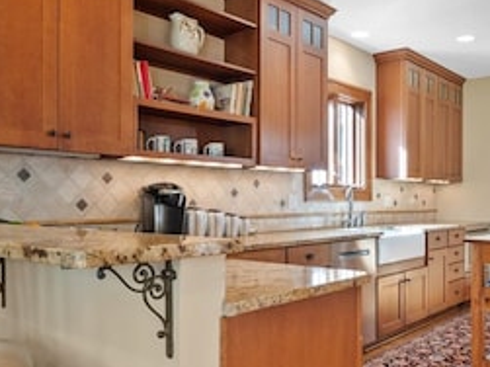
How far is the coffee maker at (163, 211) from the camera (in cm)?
264.3
